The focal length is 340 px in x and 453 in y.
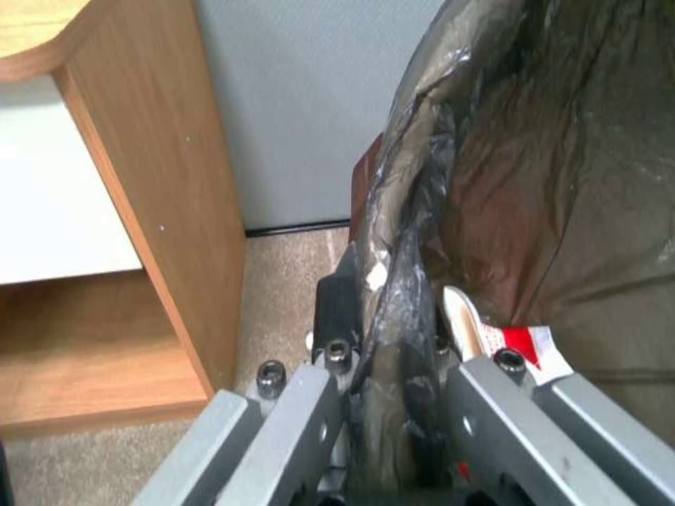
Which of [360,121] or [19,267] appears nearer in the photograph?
[19,267]

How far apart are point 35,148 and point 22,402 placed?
0.415 m

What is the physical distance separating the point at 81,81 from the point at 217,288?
1.048 feet

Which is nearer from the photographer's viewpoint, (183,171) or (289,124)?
(183,171)

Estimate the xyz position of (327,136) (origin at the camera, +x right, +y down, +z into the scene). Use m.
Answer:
(-0.018, -0.161, 0.624)

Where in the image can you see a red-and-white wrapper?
(524, 344)

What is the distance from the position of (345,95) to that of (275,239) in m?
0.286

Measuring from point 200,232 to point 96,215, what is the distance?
17.6cm

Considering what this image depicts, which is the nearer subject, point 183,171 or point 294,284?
point 183,171

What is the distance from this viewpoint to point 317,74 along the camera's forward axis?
21.60 inches

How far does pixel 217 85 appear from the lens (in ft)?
1.805

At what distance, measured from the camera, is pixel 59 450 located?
0.539 metres

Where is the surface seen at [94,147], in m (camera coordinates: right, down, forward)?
(-0.191, -0.063, 0.267)

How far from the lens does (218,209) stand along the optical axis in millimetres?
563

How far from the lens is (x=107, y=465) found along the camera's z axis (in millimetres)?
527

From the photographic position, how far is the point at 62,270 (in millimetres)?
342

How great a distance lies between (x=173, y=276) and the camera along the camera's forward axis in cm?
38.2

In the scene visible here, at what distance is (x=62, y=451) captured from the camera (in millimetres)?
538
